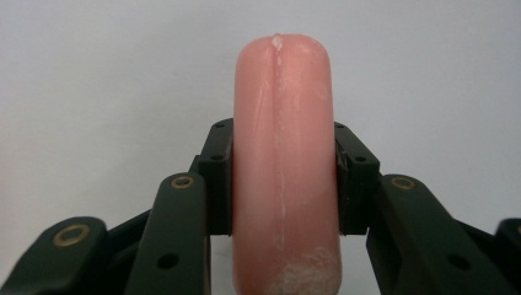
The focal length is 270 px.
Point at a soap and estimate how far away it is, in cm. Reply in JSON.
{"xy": [284, 231], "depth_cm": 7.2}
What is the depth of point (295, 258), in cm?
7.0
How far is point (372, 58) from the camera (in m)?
0.17
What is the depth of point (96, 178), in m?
0.14
